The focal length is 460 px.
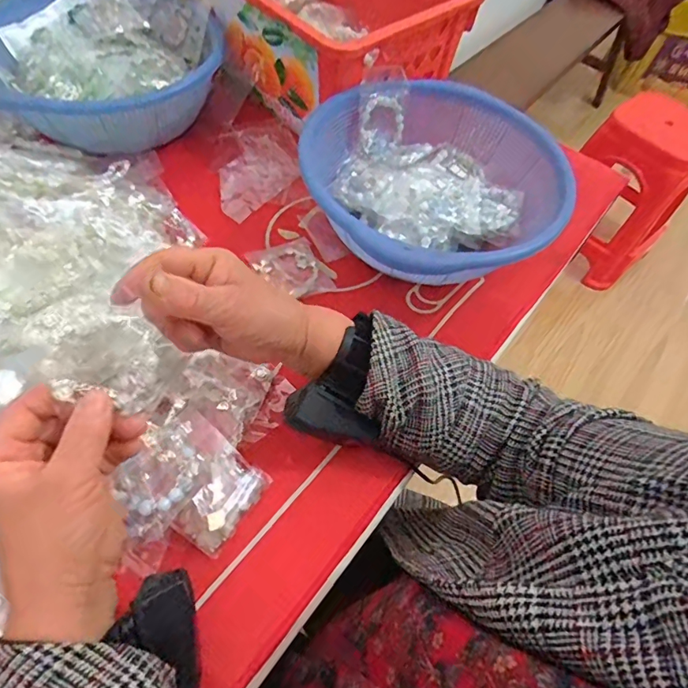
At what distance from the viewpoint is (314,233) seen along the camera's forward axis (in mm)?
502

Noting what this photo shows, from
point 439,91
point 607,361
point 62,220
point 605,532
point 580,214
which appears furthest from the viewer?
point 607,361

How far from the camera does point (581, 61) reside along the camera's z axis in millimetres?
1775

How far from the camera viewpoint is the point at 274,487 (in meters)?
0.361

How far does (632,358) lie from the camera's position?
1620 mm

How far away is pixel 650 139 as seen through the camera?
3.621 ft

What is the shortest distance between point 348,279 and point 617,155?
1.115m

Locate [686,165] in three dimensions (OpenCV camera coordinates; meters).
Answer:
(0.829, -0.433, 1.123)

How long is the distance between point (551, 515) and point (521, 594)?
0.048 m

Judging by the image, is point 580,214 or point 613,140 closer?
point 580,214

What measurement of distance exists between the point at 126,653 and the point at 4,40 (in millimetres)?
620

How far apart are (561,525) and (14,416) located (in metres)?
0.290

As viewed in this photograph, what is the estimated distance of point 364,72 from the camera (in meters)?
0.472

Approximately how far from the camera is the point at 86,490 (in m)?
0.243

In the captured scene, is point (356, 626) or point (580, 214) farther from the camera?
point (580, 214)

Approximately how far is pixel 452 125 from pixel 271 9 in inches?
8.76

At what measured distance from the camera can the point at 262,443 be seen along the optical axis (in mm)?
373

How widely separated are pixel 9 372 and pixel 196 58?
434mm

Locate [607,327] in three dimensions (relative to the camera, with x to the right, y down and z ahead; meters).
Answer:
(0.877, -0.057, 1.546)

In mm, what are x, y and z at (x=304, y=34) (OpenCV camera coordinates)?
(-39, -305, 456)

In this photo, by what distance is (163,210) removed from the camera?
0.459 m

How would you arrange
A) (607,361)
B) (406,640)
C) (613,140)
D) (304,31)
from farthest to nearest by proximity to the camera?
(607,361)
(613,140)
(304,31)
(406,640)

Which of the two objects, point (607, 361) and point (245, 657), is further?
point (607, 361)
